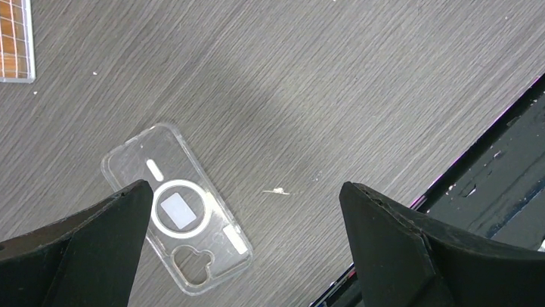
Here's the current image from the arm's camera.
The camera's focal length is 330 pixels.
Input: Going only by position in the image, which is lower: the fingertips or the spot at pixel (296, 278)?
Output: the spot at pixel (296, 278)
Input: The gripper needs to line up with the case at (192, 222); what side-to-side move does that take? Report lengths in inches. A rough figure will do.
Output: 2 inches to the left
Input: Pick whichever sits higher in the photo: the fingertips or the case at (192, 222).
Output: the fingertips
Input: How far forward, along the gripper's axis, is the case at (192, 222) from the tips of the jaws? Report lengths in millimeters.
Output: approximately 56 millimeters
